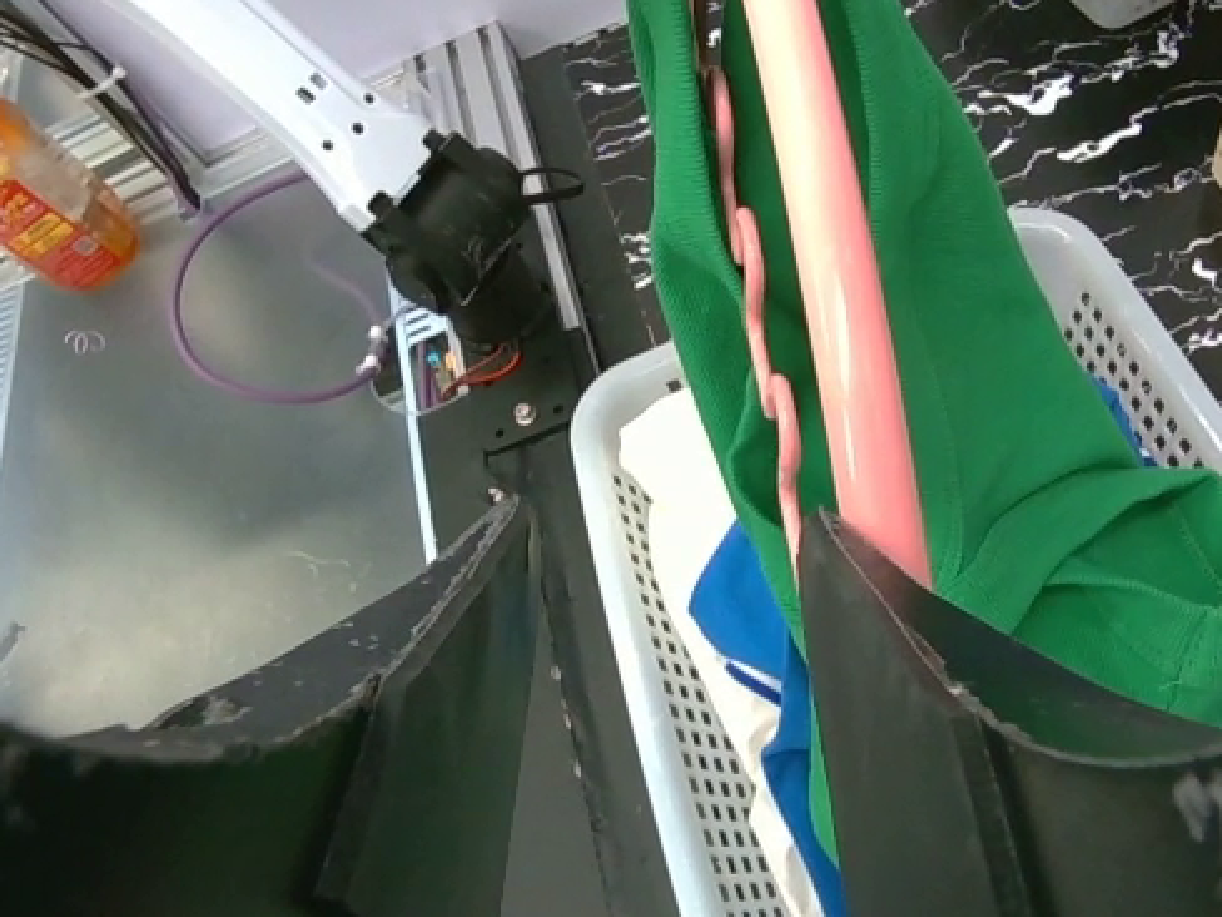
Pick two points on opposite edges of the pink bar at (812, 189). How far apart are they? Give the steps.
True span ≈ 1.1 cm
Edges: (785, 195), (856, 181)
Span in pixels = √((856 - 785)² + (195 - 181)²) = 72 px
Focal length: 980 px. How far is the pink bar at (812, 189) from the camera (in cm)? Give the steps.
Distance = focal length · true span / span in pixels = 980 · 1.1 / 72 = 15.0 cm
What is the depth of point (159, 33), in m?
0.485
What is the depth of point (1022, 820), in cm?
5.4
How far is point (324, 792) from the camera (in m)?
0.058
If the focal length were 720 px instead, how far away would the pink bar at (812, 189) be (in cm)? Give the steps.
Distance = focal length · true span / span in pixels = 720 · 1.1 / 72 = 11.0 cm
